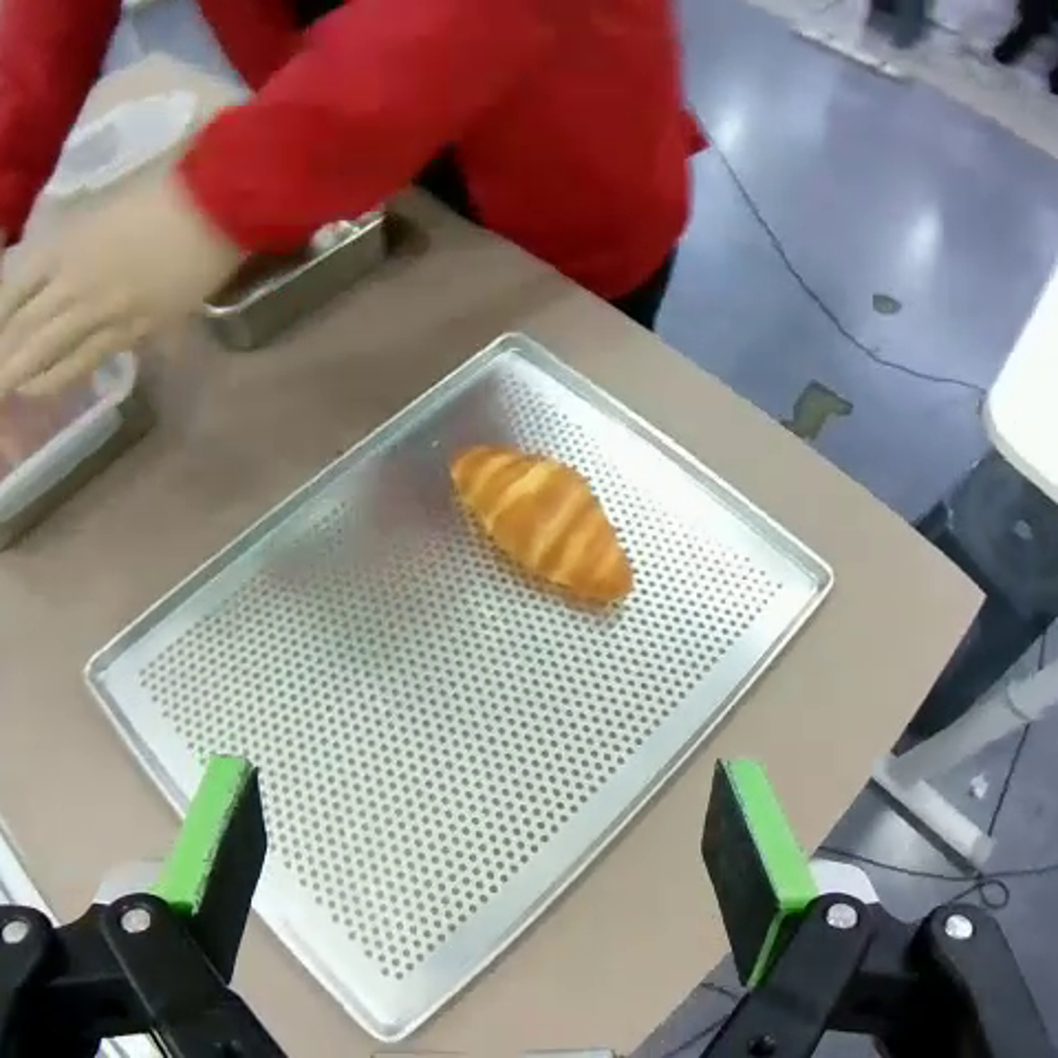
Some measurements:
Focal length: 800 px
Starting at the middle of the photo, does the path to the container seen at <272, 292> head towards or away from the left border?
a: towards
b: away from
a
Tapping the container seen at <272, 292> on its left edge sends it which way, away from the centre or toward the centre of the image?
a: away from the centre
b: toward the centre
b
